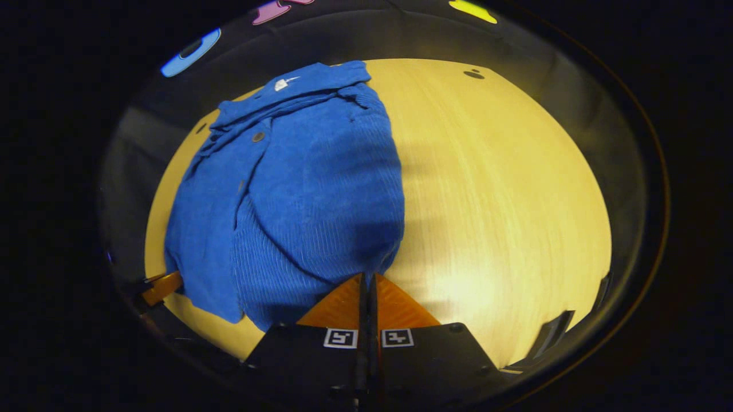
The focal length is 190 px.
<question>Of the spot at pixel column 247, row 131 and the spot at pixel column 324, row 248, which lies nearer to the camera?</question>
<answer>The spot at pixel column 324, row 248.</answer>
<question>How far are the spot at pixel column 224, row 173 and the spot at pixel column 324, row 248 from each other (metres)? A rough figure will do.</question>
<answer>0.21 metres.</answer>
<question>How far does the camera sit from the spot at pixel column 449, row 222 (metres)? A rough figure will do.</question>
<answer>0.15 metres.</answer>
